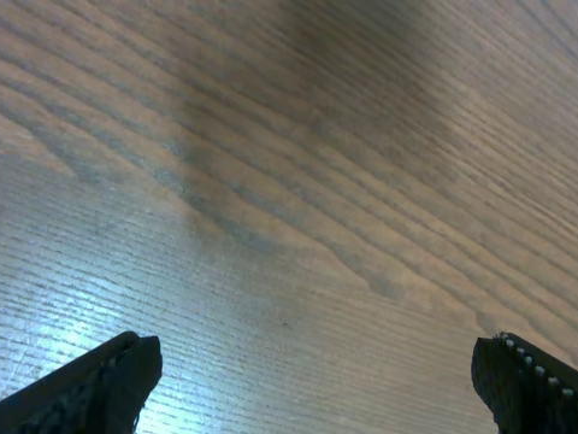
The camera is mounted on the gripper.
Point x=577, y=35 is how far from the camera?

24.4 centimetres

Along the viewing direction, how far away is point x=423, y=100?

22.3 centimetres

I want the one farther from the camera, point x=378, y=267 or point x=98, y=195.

point x=378, y=267

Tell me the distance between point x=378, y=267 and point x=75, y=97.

17.6 centimetres

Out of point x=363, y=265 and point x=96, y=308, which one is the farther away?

point x=363, y=265

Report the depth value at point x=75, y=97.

18.4 centimetres

